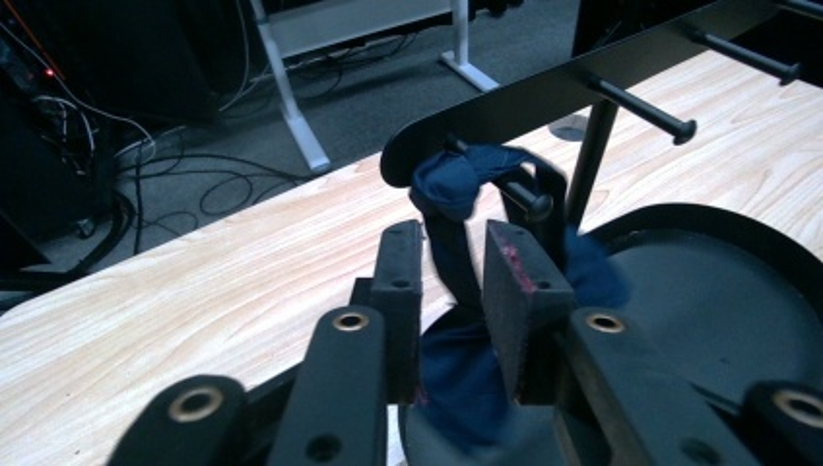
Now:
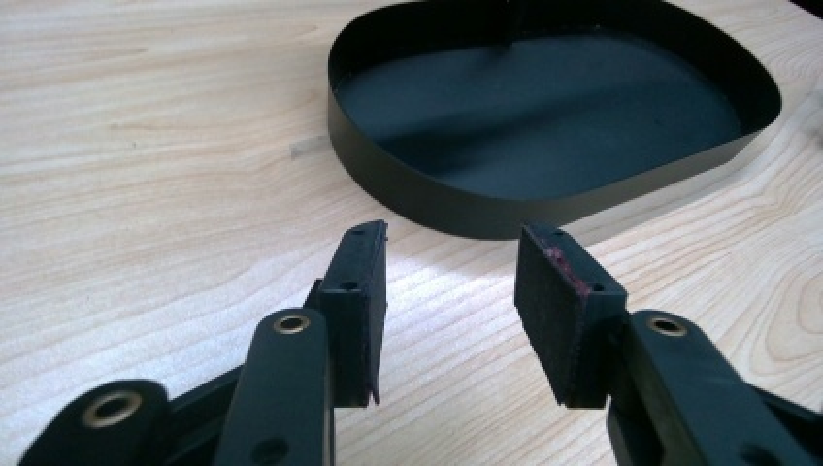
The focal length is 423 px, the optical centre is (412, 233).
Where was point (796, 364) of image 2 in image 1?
out of view
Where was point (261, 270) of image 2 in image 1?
out of view
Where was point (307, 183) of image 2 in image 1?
out of view
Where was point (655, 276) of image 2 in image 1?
out of view
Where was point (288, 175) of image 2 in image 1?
out of view
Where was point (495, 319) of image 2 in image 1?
out of view
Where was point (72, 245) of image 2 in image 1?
out of view
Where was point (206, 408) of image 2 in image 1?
on the gripper
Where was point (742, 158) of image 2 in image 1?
out of view
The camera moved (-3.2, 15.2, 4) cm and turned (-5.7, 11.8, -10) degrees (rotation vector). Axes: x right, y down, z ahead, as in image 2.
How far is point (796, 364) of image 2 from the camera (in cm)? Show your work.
Match in image 1: out of view, so can't triangulate
Depth ≈ 18.4 cm
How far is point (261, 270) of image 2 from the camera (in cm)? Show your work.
Match in image 1: out of view, so can't triangulate
Depth ≈ 16.4 cm
